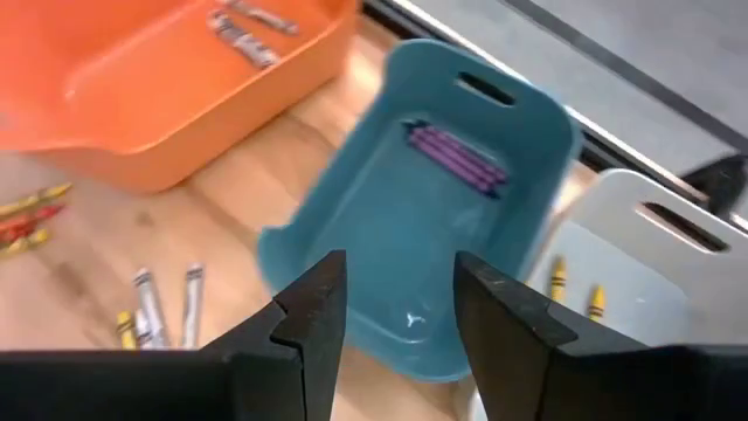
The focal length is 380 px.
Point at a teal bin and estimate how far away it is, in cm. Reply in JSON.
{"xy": [390, 209], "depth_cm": 30.7}
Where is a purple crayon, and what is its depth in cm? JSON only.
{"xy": [482, 186], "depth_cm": 30.9}
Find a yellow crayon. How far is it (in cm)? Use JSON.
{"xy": [125, 325], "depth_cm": 27.0}
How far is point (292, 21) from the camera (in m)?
0.363
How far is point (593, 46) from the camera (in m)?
1.436
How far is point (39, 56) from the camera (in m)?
0.303
